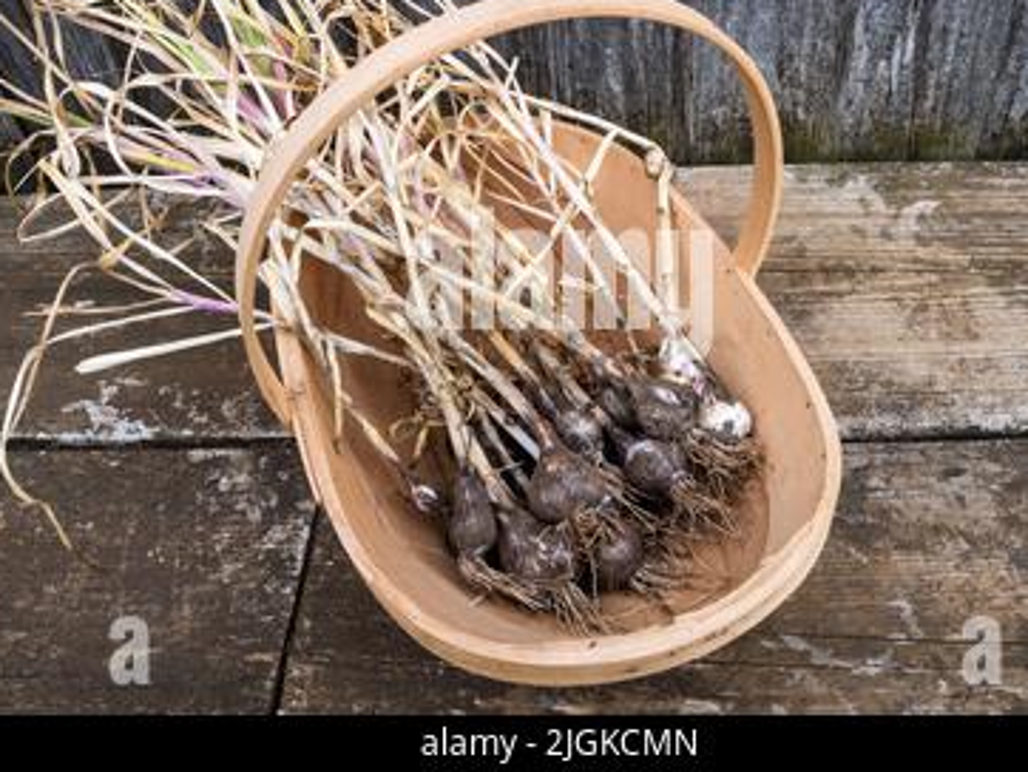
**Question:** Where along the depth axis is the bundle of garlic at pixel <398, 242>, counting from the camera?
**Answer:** 50.4 in

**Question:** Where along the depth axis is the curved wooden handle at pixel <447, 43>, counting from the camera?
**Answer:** 40.8 in

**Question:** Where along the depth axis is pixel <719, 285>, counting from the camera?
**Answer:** 50.2 in

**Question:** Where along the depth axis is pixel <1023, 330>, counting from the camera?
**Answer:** 56.3 in

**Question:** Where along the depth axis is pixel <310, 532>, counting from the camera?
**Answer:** 52.1 in

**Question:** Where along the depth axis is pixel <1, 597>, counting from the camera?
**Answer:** 51.2 in

